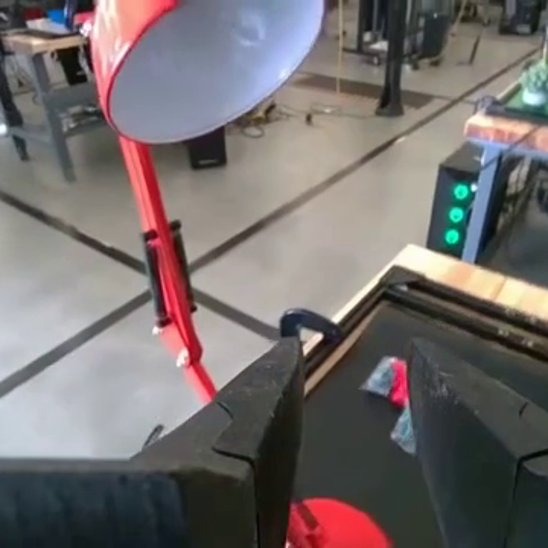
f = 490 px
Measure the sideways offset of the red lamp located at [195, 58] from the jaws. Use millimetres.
About 72 millimetres left.
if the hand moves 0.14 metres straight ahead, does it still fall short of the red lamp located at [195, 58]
yes
